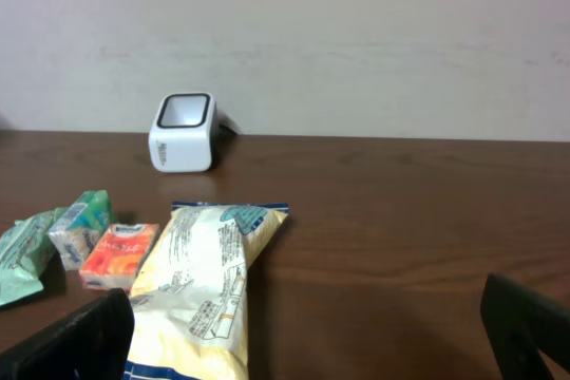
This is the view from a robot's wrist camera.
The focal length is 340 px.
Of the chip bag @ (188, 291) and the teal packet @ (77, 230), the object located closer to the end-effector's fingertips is the chip bag.
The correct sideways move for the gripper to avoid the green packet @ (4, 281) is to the right.
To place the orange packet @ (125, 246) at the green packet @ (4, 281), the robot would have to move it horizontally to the left in the image.
